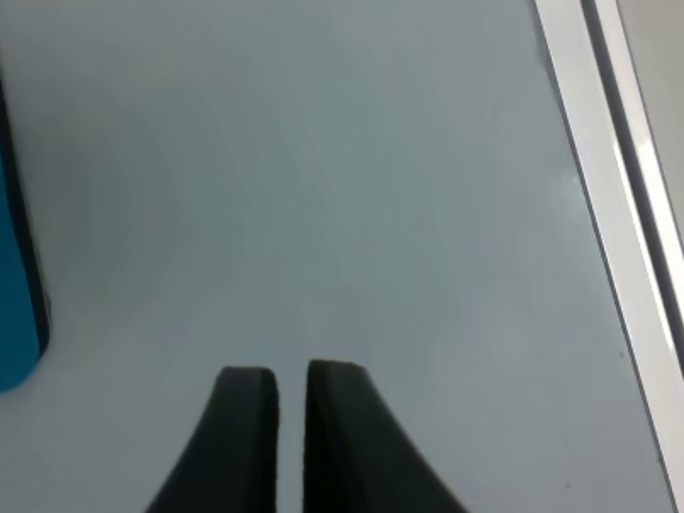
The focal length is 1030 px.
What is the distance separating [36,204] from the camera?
22.8 centimetres

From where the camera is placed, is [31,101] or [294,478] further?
[294,478]

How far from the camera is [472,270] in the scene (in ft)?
0.792

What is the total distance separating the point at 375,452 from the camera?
9.7cm

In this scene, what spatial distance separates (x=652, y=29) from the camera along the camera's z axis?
0.235 metres

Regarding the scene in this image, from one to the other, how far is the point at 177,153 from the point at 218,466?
0.145 m

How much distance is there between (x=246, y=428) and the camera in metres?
0.100

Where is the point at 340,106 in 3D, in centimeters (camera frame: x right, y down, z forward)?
(0.0, -3.4, 23.3)

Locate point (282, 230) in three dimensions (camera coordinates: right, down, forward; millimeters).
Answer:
(-14, -6, 235)

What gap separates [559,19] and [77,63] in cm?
10.8

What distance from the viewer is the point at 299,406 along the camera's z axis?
0.242 metres

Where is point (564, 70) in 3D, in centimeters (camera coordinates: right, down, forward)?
(5.0, -4.2, 23.5)

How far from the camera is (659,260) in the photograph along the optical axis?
0.805ft

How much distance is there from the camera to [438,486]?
0.304 ft

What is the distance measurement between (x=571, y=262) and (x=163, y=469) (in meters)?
0.106

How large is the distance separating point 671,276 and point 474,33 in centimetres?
7.2

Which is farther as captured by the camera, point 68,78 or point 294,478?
point 294,478

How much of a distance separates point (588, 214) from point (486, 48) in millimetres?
45

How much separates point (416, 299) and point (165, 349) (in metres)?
0.059

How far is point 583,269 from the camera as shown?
0.801 feet
